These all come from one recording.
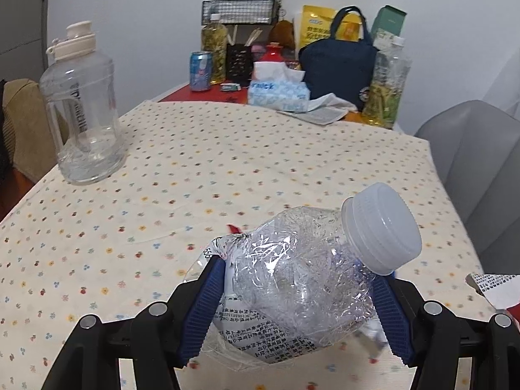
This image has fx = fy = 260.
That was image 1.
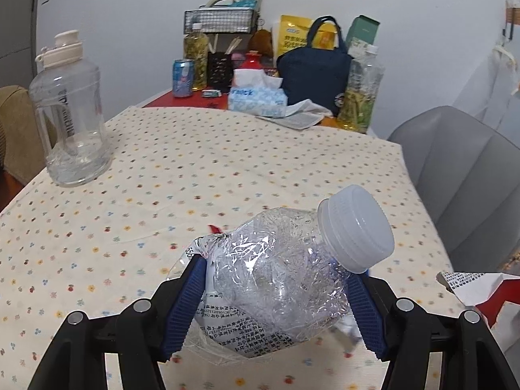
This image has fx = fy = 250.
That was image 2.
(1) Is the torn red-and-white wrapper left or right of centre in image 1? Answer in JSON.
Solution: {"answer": "right"}
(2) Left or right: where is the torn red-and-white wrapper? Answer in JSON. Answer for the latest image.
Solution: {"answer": "right"}
